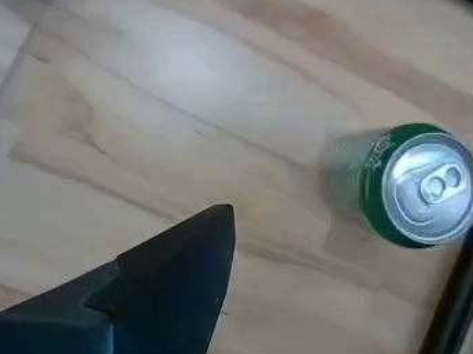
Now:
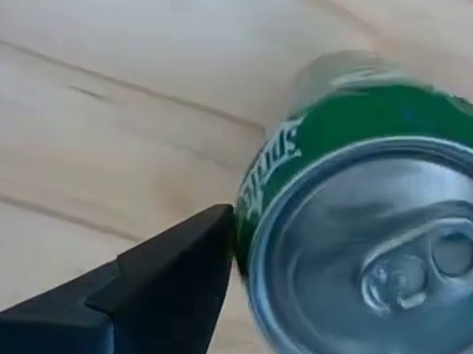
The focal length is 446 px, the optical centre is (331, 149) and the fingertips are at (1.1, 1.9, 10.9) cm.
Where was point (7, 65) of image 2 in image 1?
[148, 107]
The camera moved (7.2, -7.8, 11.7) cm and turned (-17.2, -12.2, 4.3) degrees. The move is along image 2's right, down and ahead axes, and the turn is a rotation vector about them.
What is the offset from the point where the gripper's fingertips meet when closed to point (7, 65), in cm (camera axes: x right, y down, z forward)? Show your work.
Match in image 1: (148, 107)
Lens distortion: small
Corrected for the turn = (148, 107) rotated by (17.2, 12.2, -4.3) degrees = (236, -18)
Parallax in x = 236 - 7 = 229 px
Pixels from centre = 236 - 331 = -95 px
Depth = (focal length · move right - pixels from centre · move ahead) / parallax = (446 · 7.2 - (-95) · 11.7) / 229 = (3211.2 - (-1111.5)) / 229 = 4322.7 / 229 = 18.9 cm
Right of the camera ≈ -13.9 cm
Down from the camera ≈ -3.6 cm
From the fingertips = (right, down, depth) - fingertips = (-13.9, -3.6, 18.9) - (1.1, 1.9, 10.9) = (-15.0, -5.5, 8.0) cm
Would closing now pinch that exact spot? no
